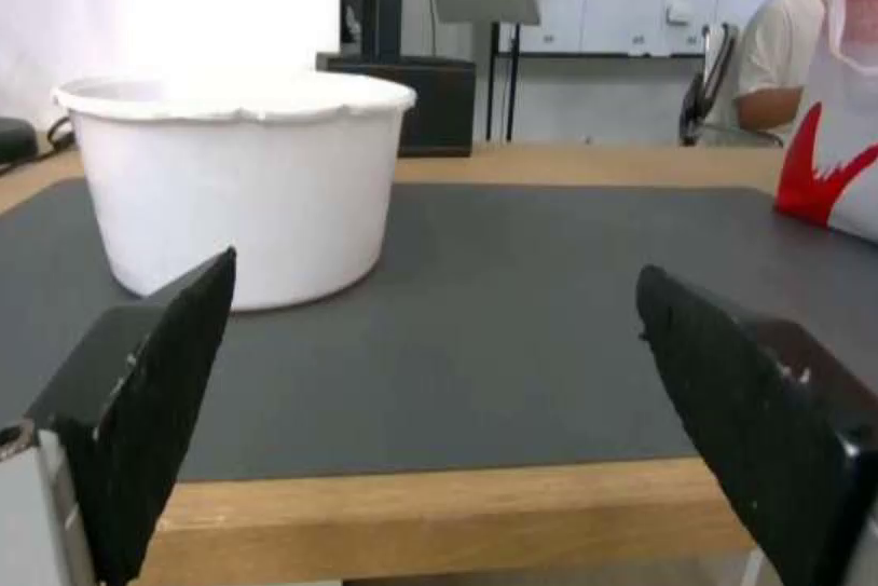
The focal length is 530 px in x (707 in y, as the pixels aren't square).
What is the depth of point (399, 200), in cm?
52.9
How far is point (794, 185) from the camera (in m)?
0.527
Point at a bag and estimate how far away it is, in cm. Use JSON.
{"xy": [846, 179], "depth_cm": 46.6}
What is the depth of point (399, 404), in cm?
25.6
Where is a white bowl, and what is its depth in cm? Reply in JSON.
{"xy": [271, 168], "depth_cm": 28.4}
